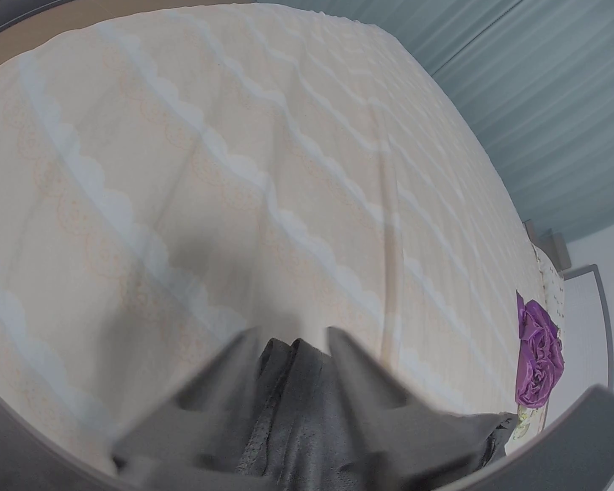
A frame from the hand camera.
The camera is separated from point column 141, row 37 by 0.098 metres.
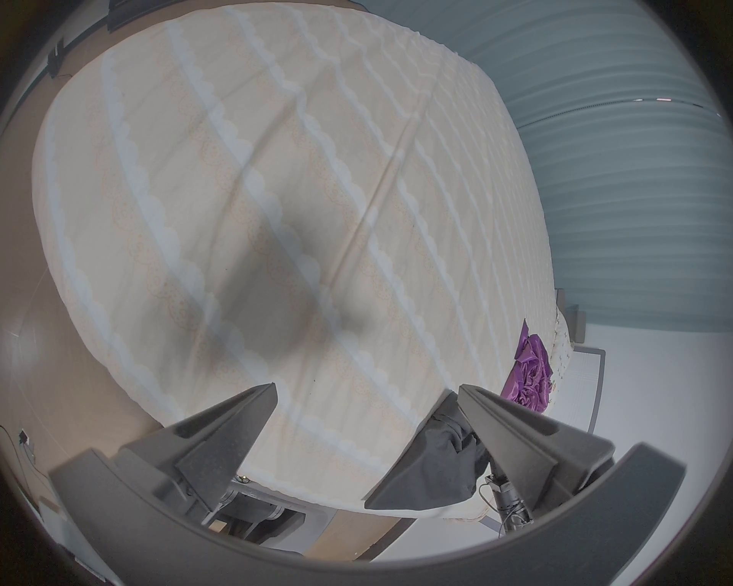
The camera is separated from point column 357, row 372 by 0.180 metres.
